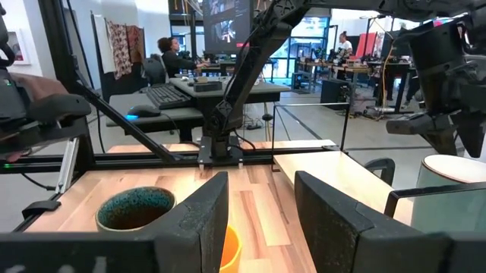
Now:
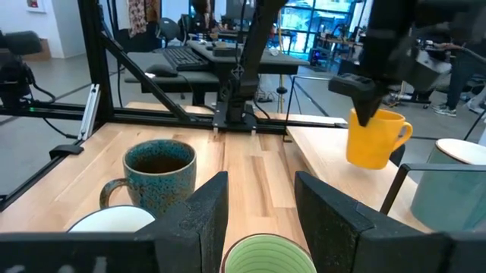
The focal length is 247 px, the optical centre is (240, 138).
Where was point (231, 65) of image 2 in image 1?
[214, 99]
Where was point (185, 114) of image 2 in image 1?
[169, 153]
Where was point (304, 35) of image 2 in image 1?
[285, 61]
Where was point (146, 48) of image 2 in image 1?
[131, 88]
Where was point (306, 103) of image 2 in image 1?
[294, 126]
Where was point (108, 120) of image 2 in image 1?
[88, 169]
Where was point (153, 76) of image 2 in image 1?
[136, 117]
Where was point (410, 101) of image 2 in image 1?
[394, 113]
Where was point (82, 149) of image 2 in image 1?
[59, 204]
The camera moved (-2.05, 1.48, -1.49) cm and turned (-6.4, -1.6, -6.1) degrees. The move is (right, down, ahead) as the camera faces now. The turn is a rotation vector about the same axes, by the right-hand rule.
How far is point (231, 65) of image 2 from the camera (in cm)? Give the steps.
In image 1: (214, 99)
Lens distortion: small
Without the rotation = (214, 99) rotated by (6.4, 1.6, 6.1) degrees = (226, 68)
Shift in x = 226 - 231 = -5 px, too small to triangulate
Depth by eye ≈ 96.1 cm
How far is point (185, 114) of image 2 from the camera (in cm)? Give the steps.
In image 1: (169, 153)
Lens distortion: small
Without the rotation = (169, 153) rotated by (6.4, 1.6, 6.1) degrees = (177, 118)
Shift in x = 177 - 185 = -8 px, too small to triangulate
Depth by eye ≈ 70.7 cm
